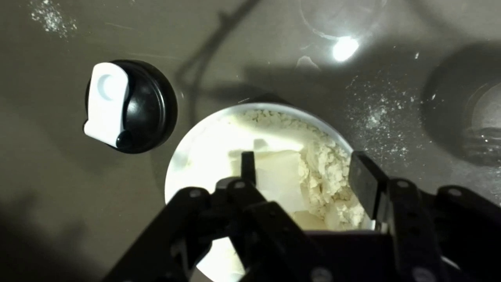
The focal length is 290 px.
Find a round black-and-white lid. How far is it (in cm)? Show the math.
Pixel: (134, 106)
Endpoints: (127, 153), (135, 60)
Apparent size = sqrt((135 - 127)**2 + (153 - 60)**2) = 93 px
Real size ~ 9.1 cm
Distance from the camera = focal length * real size / apparent size = 290 * 9.1 / 93 = 28.4 cm
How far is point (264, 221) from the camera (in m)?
0.09
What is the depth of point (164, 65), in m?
0.28
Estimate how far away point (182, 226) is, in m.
0.10
